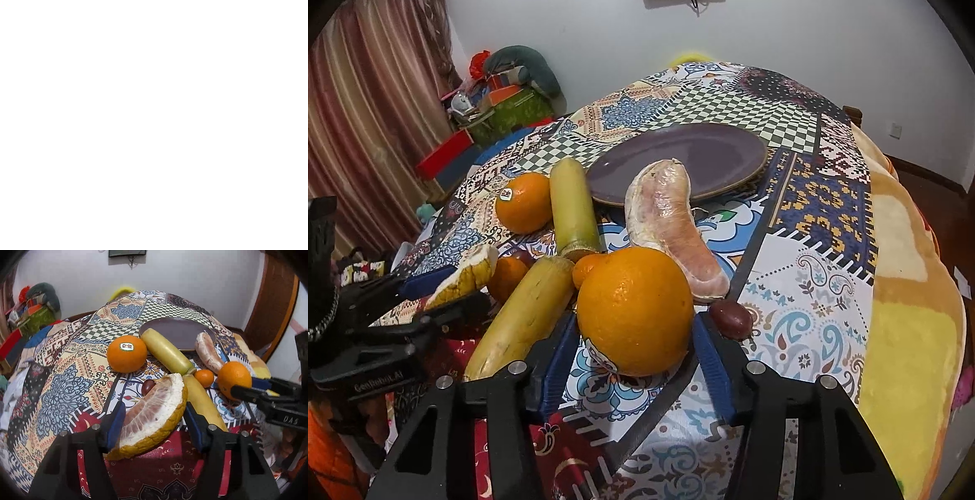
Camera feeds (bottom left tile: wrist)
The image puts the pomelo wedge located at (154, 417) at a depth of 9 cm.
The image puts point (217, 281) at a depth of 106 cm.
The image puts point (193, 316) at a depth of 39 cm.
